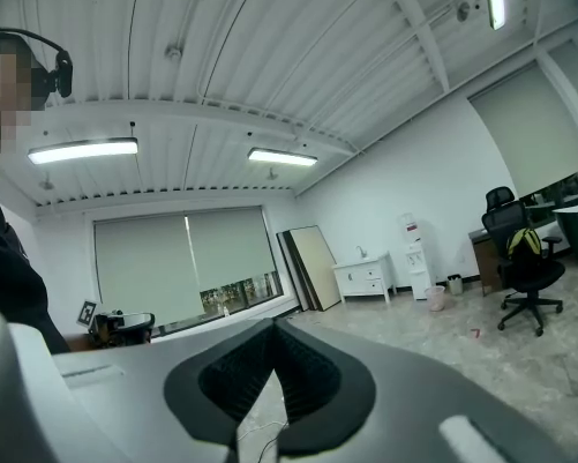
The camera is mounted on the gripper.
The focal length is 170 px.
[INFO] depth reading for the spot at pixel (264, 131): 1.96 m
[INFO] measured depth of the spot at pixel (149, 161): 1.92 m
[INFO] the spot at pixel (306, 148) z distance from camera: 2.98 m
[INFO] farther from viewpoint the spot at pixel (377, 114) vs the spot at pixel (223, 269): The spot at pixel (223, 269)
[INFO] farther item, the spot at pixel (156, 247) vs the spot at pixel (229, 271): The spot at pixel (229, 271)
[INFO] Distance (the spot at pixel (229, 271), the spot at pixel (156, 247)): 1.51 m
